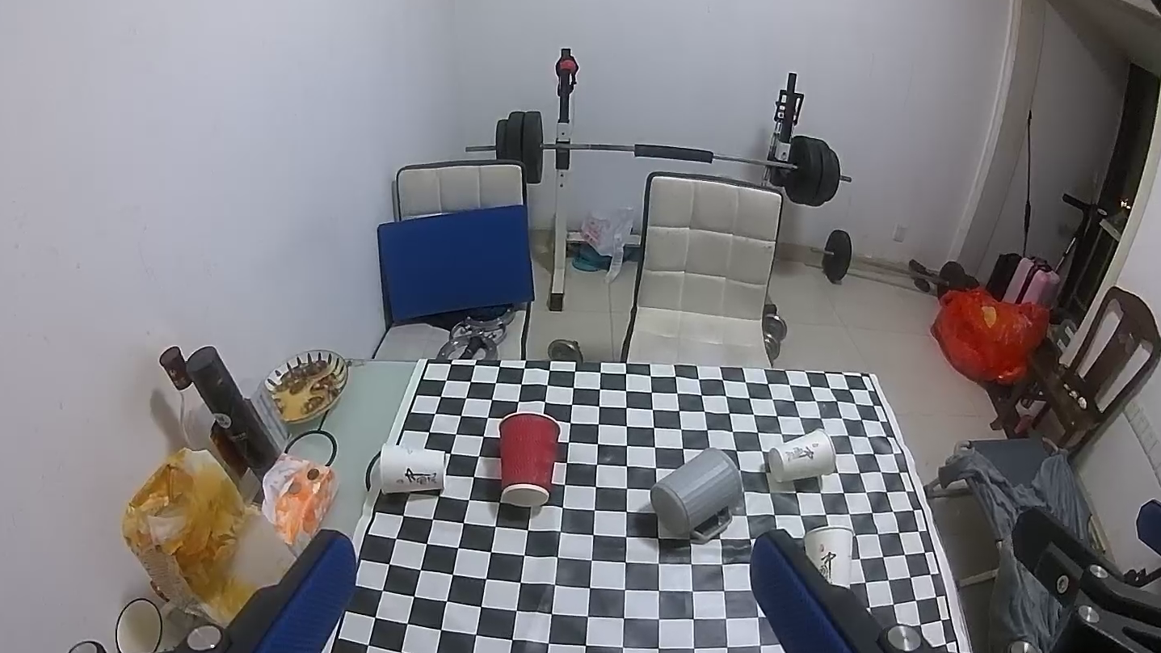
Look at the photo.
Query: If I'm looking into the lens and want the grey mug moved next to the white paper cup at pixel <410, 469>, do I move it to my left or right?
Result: right
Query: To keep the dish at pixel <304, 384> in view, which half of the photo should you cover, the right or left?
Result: right
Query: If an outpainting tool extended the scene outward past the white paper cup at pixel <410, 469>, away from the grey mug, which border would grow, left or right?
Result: left
